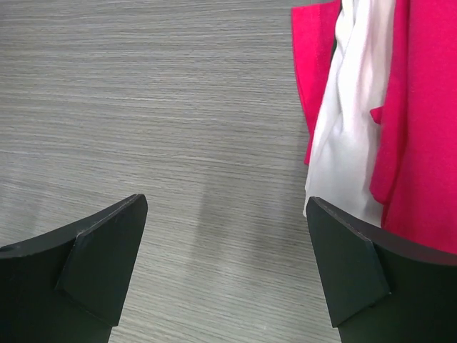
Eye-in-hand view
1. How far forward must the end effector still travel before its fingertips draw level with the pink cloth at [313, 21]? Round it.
17 centimeters
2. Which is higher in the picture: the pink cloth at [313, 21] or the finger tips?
the pink cloth at [313, 21]
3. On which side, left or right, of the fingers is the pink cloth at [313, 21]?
right
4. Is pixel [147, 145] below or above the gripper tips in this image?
above
